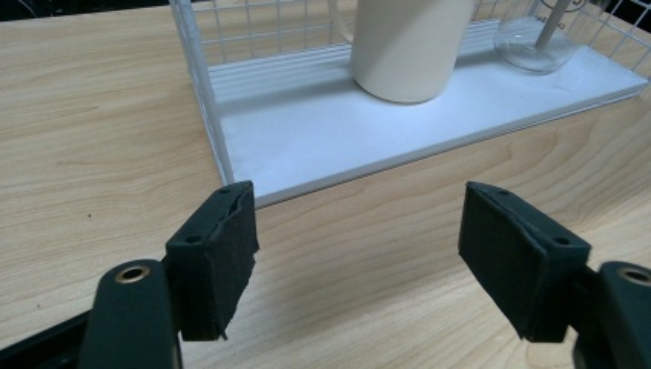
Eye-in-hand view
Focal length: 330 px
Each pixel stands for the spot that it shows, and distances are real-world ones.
So how far is point (413, 36) from point (166, 202)? A rough figure will do. -> Around 20 centimetres.
Could you estimate how far point (452, 237) is from the camera? A rough figure will do. -> Around 21 centimetres.
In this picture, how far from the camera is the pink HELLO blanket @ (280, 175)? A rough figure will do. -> I don't see the pink HELLO blanket anywhere in the frame.
Judging from the image, how far is the white base plate @ (369, 131) from point (558, 182)? A rough figure will do. -> Around 15 centimetres.
